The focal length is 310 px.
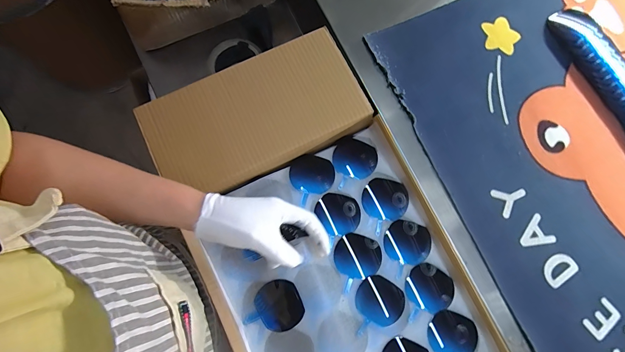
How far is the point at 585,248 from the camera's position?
0.400 metres

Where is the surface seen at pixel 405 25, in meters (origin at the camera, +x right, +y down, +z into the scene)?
(0.135, -0.217, 0.453)

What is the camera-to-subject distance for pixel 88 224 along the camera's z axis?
0.231 metres

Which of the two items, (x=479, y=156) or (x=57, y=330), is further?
(x=479, y=156)

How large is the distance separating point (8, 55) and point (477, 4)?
1.460 metres

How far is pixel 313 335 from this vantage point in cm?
40.9

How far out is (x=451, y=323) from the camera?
49.8cm

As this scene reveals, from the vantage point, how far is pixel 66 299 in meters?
0.174

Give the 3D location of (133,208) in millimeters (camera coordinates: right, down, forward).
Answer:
(-175, 32, 307)

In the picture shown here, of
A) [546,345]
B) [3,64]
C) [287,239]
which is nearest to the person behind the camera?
[287,239]

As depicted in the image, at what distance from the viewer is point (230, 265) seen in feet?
1.402

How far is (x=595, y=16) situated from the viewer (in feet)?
1.528

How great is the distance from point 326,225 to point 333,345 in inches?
6.05

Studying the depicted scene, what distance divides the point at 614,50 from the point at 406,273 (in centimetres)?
42.7

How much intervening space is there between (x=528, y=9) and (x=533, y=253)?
0.353 metres

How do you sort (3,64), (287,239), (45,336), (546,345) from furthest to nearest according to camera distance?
(3,64)
(546,345)
(287,239)
(45,336)

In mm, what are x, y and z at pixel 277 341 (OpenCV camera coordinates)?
(-45, 214, 408)

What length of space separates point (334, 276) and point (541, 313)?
256mm

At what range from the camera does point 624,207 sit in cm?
40.5

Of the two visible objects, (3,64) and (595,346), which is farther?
(3,64)

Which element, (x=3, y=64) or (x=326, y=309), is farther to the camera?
(x=3, y=64)

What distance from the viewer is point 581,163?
1.368ft

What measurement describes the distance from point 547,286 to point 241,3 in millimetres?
637
